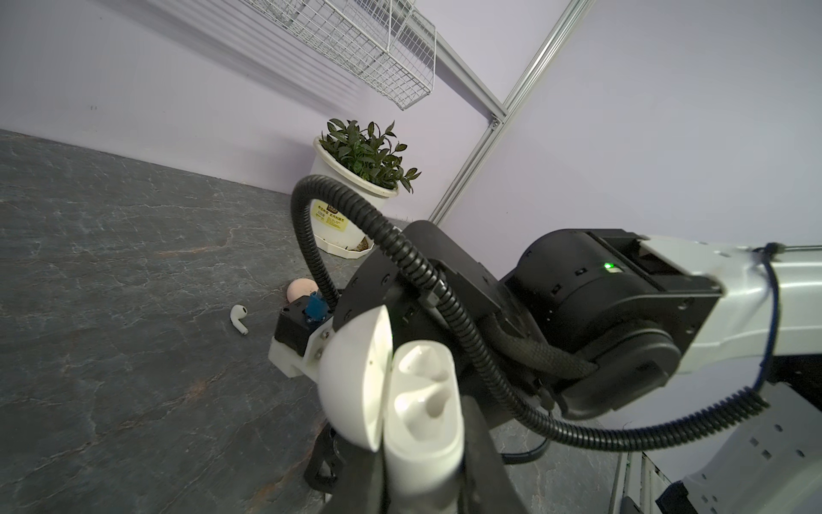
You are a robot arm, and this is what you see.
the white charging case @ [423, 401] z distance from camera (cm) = 7.2
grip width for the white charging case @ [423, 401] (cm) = 4.4
